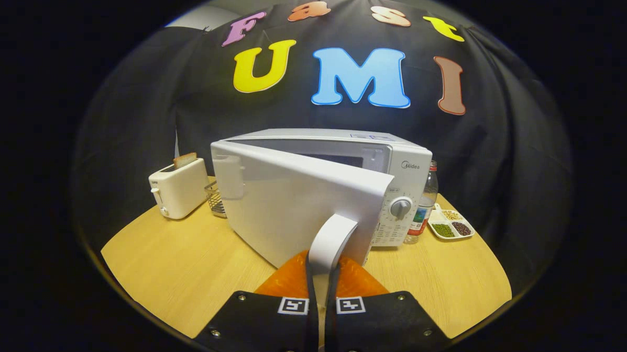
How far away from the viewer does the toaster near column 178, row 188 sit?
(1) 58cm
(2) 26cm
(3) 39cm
(3)
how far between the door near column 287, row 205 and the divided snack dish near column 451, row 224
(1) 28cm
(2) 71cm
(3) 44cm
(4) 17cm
(3)
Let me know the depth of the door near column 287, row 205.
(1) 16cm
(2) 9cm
(1)
